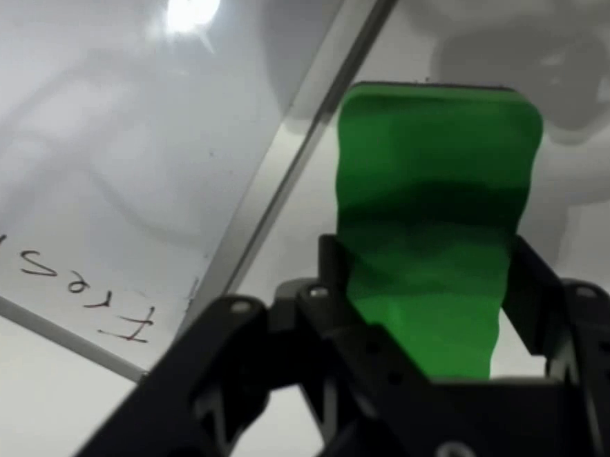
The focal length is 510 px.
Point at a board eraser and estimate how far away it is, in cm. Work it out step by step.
Position in the image: (439, 146)
Endpoints: (337, 227), (515, 236)
Size in the image = √((515 − 337)² + (236 − 227)²) = 178 px
Real size ≈ 5.2 cm
Distance from the camera = focal length × real size / size in the image = 510 × 5.2 / 178 = 14.9 cm
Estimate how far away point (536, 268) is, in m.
0.139
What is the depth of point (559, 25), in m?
0.181
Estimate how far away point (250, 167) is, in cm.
22.7
